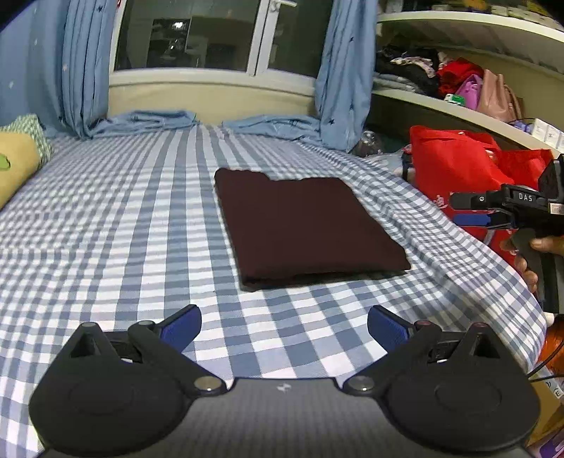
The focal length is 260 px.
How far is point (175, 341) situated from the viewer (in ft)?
0.34

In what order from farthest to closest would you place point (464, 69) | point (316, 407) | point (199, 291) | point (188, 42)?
point (188, 42) > point (464, 69) > point (199, 291) > point (316, 407)

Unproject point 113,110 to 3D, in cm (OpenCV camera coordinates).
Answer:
(-85.0, -66.2, 96.7)

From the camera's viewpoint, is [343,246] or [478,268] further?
[478,268]

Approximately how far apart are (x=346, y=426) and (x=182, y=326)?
9.2cm

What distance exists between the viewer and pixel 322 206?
50.3cm

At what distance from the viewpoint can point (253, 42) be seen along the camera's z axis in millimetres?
1123

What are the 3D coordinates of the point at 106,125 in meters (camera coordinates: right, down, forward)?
(-0.807, -0.538, 0.892)

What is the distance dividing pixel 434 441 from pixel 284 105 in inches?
59.43

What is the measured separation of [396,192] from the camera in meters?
0.78

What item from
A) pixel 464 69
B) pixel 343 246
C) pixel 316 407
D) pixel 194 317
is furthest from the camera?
pixel 464 69

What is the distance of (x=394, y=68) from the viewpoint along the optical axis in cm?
101.2

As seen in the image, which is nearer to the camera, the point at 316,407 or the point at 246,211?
the point at 316,407

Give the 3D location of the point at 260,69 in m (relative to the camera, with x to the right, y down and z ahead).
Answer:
(-0.134, -0.968, 1.213)

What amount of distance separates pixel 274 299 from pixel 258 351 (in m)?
0.08

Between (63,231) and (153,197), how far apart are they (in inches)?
8.06

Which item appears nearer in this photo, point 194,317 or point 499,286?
point 194,317

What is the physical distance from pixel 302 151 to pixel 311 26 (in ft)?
3.02

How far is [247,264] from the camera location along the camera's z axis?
330 mm

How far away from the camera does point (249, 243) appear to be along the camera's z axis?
1.199ft

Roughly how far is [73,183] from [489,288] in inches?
39.24

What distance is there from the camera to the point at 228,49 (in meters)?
1.12

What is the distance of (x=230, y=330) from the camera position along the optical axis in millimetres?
269
